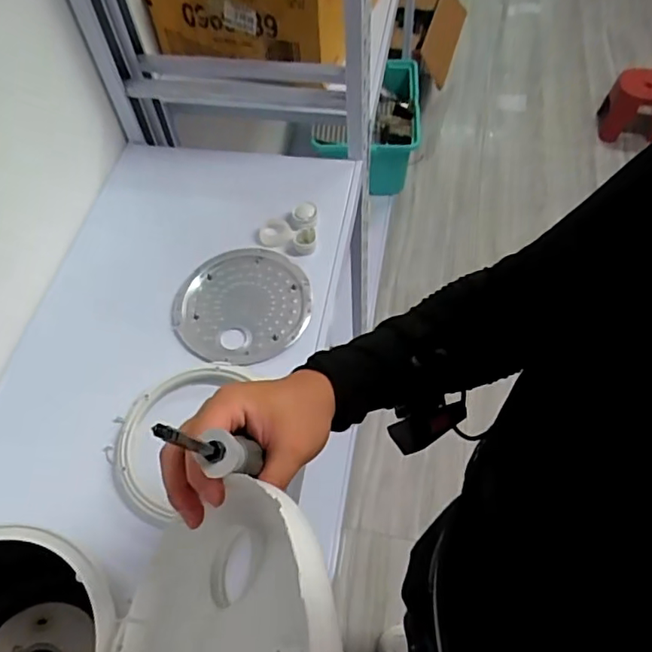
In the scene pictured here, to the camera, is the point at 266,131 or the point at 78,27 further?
the point at 266,131

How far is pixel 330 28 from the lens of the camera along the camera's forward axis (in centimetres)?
102.9

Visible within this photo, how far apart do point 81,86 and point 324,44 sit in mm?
448

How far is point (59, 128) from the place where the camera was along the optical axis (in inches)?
36.74

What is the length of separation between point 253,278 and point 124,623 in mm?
500

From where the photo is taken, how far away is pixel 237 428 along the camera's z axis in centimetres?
38.1

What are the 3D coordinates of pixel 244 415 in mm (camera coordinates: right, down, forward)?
(-55, 60, 381)

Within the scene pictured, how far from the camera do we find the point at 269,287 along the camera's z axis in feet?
2.609

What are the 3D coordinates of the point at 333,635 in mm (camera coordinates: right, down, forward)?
(3, 135, 246)

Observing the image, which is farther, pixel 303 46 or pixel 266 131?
pixel 266 131

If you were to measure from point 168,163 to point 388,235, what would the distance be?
1274 millimetres

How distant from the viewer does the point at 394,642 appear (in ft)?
4.397

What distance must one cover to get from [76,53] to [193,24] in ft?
0.885

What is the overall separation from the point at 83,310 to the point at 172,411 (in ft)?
1.174

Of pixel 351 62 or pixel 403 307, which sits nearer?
pixel 351 62

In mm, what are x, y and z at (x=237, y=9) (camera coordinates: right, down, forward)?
(-148, -529, 945)

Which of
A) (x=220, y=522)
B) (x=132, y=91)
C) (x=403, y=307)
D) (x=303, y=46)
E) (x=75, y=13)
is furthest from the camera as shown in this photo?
(x=403, y=307)

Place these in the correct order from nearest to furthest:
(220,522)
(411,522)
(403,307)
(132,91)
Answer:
(220,522) < (132,91) < (411,522) < (403,307)

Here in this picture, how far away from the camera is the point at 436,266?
89.07 inches

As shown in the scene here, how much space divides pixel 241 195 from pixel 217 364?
35.0cm

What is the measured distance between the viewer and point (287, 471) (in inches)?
14.93

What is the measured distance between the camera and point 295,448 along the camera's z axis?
0.385 meters

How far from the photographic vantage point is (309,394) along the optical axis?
40.9 cm
